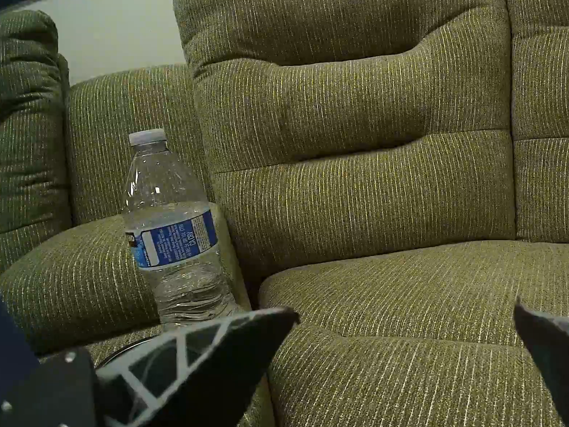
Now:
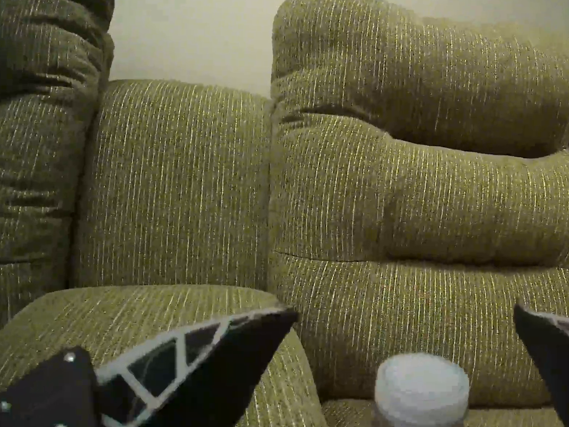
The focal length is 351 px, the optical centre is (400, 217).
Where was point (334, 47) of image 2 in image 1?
[214, 9]
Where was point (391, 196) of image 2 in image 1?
[281, 110]
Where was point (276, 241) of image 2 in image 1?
[211, 166]
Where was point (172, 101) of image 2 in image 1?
[115, 87]
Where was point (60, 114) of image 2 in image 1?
[40, 119]
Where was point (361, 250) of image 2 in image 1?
[270, 157]
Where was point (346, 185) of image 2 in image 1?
[245, 110]
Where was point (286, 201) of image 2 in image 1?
[209, 135]
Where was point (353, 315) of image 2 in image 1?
[272, 203]
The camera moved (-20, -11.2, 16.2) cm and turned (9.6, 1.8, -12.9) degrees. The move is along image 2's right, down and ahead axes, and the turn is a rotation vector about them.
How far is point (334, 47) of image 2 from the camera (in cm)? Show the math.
In image 1: (214, 9)
Lens distortion: too large to triangulate
Estimated depth ≈ 54.6 cm
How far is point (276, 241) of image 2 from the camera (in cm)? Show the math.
In image 1: (211, 166)
Lens distortion: too large to triangulate
Estimated depth ≈ 54.4 cm
